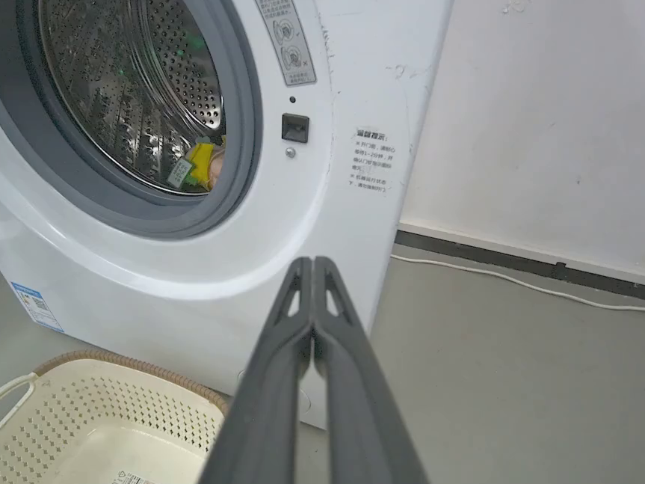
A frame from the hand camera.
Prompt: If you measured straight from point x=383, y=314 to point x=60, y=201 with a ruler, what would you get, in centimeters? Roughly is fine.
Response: 61

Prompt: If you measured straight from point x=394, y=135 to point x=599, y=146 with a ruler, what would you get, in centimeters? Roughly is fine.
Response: 66

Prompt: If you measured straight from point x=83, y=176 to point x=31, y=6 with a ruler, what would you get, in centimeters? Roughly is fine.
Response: 19

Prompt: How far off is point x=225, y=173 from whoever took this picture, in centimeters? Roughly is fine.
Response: 34

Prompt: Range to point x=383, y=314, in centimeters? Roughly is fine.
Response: 78

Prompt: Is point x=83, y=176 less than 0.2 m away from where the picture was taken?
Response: No.

